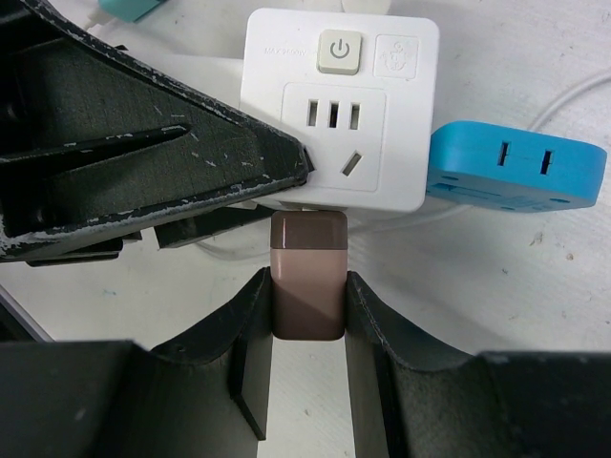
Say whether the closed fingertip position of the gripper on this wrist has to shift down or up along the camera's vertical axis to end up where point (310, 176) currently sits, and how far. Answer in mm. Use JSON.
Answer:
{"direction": "up", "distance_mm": 36}

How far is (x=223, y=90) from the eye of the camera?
0.399 ft

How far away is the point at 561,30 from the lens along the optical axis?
0.16m

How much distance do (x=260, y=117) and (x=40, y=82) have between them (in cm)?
6.2

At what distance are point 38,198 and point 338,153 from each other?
8.6 cm

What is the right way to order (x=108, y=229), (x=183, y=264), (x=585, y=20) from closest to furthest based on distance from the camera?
(x=108, y=229) → (x=585, y=20) → (x=183, y=264)

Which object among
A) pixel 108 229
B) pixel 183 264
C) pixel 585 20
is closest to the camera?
pixel 108 229

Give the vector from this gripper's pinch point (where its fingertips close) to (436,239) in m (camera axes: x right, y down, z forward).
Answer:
(0.064, -0.015, 0.040)

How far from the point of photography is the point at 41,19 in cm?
9.8

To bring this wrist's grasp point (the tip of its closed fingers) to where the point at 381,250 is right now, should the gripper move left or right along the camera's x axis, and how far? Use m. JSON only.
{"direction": "right", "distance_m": 0.038}

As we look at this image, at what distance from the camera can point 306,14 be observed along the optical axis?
0.11 meters

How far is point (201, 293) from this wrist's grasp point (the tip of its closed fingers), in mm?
133

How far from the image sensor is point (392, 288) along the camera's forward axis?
0.657ft

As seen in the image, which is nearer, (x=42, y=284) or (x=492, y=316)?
(x=492, y=316)

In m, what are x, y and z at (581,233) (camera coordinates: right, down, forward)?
(0.118, -0.001, 0.163)

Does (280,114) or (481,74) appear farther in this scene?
(481,74)

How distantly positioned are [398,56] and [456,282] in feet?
0.38

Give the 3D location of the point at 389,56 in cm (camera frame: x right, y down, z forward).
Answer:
(2.3, -5.3, 11.2)

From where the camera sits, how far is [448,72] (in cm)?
18.0

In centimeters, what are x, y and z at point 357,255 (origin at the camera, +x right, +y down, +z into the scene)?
(2.4, 1.1, 20.7)

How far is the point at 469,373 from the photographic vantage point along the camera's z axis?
0.112 ft

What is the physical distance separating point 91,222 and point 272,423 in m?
0.07

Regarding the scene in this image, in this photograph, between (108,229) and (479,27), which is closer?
(108,229)

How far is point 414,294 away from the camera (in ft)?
0.64

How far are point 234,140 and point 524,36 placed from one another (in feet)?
0.48

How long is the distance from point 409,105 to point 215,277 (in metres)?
0.18

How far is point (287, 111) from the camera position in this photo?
0.11m
